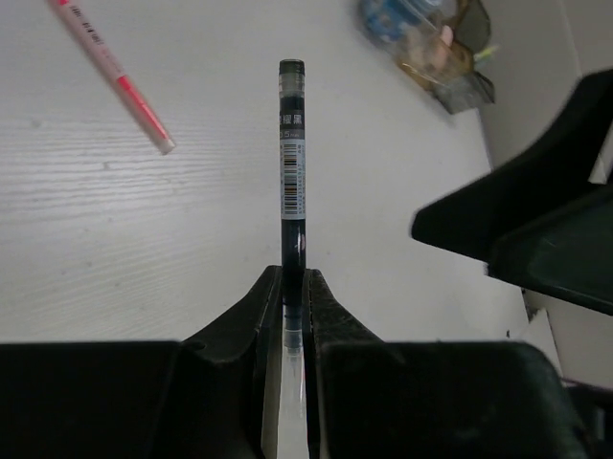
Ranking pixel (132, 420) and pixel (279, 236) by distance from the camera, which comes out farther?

Pixel (279, 236).

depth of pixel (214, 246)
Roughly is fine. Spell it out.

Two hundred seventy millimetres.

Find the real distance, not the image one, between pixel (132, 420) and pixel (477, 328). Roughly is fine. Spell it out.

Five hundred sixty-three millimetres.

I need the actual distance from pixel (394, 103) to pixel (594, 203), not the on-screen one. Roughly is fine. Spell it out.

Four hundred one millimetres.

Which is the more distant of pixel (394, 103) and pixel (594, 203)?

Pixel (394, 103).

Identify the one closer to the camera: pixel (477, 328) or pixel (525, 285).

Pixel (525, 285).

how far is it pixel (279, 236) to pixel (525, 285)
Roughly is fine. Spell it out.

Two hundred twenty-seven millimetres.

